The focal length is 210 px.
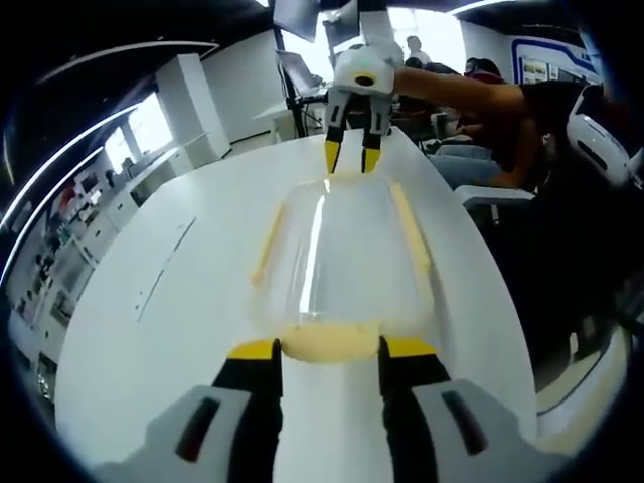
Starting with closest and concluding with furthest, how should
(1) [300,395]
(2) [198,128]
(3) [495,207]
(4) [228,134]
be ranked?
(1) [300,395]
(3) [495,207]
(2) [198,128]
(4) [228,134]

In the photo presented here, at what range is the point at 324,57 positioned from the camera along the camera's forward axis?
10.237 feet

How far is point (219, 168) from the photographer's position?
0.712 meters

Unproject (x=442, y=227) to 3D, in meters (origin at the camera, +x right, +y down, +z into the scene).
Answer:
(0.168, -0.018, 0.274)

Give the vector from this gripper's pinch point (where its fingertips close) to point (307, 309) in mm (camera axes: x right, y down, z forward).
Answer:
(-18, 25, 96)

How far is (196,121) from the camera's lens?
121.66 inches

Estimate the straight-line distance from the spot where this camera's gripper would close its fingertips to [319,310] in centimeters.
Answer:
9.9

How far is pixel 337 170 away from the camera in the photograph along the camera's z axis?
0.459 m

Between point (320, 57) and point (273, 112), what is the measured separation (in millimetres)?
2651

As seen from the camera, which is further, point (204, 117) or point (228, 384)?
point (204, 117)

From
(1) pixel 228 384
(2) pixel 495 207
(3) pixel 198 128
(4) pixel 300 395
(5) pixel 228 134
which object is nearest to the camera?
(1) pixel 228 384

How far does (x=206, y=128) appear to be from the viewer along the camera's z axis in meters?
3.313

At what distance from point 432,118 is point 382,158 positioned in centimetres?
148.9

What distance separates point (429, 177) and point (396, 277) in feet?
0.840

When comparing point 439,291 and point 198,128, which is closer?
point 439,291

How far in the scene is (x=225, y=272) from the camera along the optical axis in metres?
0.297

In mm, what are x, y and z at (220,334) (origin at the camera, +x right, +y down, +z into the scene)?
(-130, 116, 219)

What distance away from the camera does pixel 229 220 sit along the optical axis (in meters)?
0.401

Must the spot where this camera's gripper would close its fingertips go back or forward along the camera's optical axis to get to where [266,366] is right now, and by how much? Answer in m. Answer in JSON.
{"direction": "back", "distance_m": 0.047}

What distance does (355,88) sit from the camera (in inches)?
8.78

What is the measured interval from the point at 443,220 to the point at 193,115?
14.931ft

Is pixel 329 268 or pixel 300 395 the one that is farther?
pixel 329 268

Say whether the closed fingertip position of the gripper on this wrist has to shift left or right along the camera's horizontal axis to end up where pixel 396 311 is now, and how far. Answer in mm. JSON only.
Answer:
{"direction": "right", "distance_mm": 75}

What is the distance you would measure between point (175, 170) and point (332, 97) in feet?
9.795

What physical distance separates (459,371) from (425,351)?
0.399 ft

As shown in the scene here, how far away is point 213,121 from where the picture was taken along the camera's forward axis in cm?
350.3

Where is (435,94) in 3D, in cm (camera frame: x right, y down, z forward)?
(20.4, -27.3, 28.7)
